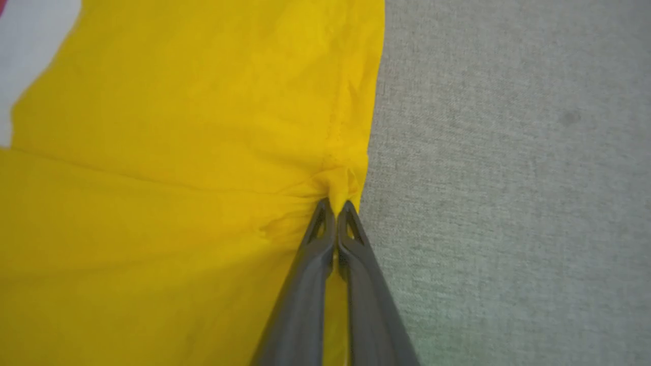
Work out how far point (x=250, y=230) is from the camera's viewpoint. 0.094 m
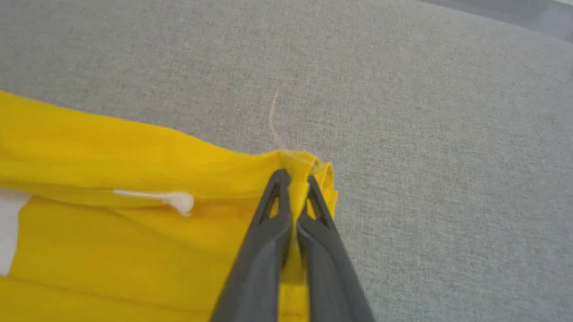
Work out how far the small white tag near (x=179, y=201) is from the camera's viewpoint. 0.139 m
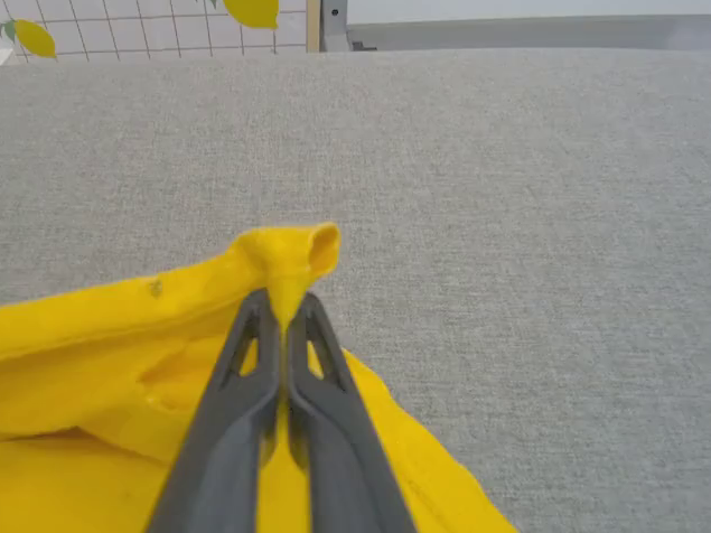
Work out how far point (x=203, y=137) is from the camera's viewpoint. 0.268 m
